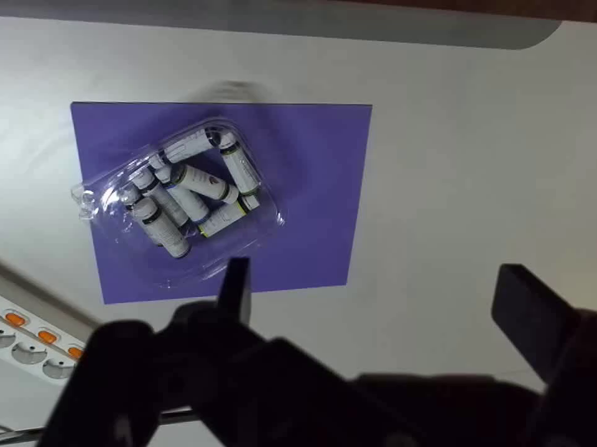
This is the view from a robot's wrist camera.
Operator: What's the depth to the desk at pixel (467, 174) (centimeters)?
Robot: 61.5 cm
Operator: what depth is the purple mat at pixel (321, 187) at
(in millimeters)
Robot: 571 mm
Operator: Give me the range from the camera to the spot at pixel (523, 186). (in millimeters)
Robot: 649 mm
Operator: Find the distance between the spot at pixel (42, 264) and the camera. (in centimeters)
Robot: 53.7 cm
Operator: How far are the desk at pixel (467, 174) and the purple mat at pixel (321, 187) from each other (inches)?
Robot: 8.0 in
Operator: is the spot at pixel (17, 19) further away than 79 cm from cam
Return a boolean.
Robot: false
